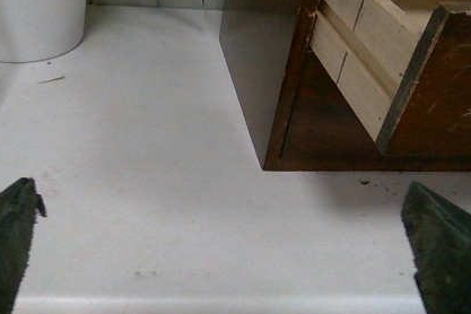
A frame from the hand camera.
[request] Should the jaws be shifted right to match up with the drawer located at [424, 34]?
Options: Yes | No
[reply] Yes
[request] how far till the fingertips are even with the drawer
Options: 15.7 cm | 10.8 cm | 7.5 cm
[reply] 10.8 cm
